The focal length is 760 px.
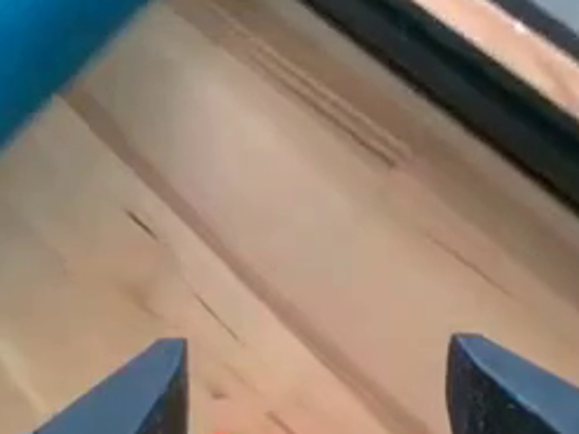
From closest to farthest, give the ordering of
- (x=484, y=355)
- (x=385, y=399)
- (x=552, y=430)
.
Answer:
(x=552, y=430)
(x=484, y=355)
(x=385, y=399)

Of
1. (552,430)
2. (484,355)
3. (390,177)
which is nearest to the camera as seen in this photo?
(552,430)

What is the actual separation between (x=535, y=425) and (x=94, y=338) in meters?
0.220

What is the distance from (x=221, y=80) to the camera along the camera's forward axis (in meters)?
0.300

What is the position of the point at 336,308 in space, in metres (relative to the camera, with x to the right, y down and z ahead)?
(0.016, 0.032, 0.264)

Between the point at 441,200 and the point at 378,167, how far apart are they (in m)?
0.026

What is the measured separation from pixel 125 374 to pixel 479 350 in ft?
0.150

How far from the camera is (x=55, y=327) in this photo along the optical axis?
0.918 ft

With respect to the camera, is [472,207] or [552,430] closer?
[552,430]

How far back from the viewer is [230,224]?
28.1 centimetres

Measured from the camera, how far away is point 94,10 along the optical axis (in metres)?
0.293

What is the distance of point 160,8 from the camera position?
0.316 m

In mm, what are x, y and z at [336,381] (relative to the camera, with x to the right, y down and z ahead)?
(15, 55, 256)

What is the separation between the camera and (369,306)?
262 mm

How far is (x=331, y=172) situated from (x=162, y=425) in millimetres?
202

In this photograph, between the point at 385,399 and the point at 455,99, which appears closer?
the point at 385,399

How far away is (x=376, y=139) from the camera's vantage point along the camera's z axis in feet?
0.922

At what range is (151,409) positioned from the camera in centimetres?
8.0

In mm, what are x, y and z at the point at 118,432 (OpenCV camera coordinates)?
(-17, 21, 74)

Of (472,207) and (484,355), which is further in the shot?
(472,207)

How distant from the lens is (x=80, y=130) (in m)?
0.305

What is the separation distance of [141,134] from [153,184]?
22mm

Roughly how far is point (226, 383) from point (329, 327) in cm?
4.1
